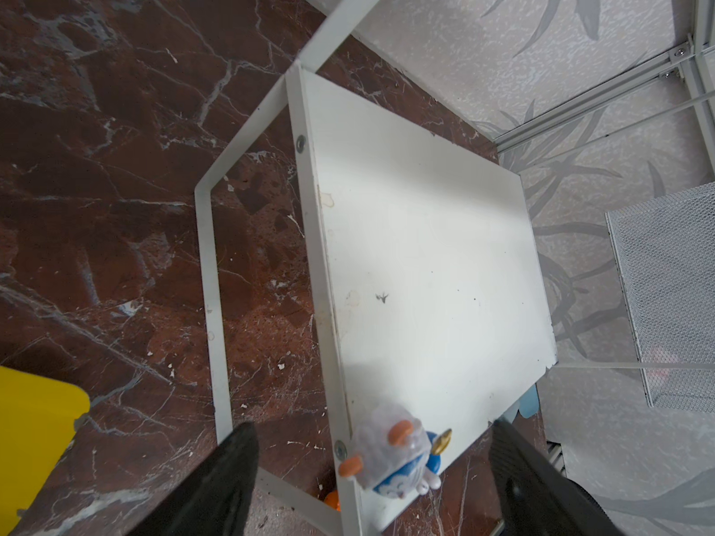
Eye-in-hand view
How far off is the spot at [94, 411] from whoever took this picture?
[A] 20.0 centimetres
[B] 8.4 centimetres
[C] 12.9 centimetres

A

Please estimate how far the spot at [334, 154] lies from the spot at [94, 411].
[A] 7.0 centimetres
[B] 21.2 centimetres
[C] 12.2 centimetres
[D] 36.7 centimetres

B

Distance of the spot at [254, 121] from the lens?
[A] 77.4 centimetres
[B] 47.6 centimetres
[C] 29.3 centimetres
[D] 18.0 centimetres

D

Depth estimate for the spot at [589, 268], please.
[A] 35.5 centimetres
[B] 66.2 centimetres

B

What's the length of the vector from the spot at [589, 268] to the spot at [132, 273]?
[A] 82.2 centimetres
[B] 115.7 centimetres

A

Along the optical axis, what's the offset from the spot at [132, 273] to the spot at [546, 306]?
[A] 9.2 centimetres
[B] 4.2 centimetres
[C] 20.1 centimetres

A

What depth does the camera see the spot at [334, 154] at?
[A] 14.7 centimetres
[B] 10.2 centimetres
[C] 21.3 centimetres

A

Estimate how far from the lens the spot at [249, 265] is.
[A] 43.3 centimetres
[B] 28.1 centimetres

B

